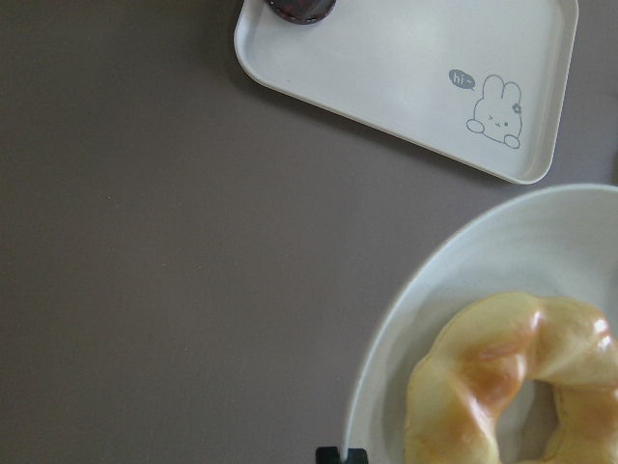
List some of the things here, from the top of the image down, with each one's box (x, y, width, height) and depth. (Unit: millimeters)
white rectangular tray: [235, 0, 343, 184]; 417 mm
bread ring: [405, 292, 213, 172]; 153 mm

